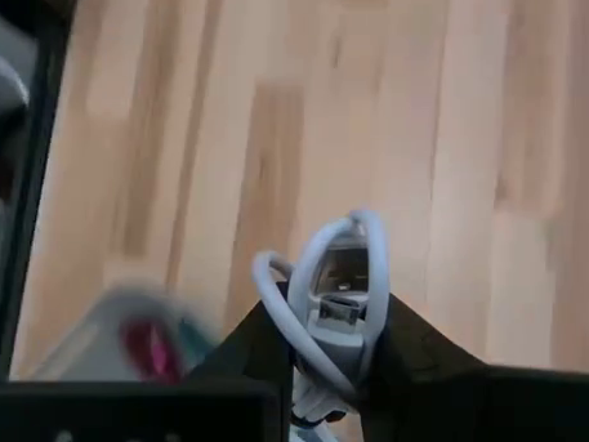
Q: Not the pixel distance, the real one: how far is the surface at (531,284) from the surface at (102,107)?
A: 0.330 m.
Q: the depth at the grey bin near (101,334)? Write "missing" for anything that's not in the picture.
A: 0.277 m.
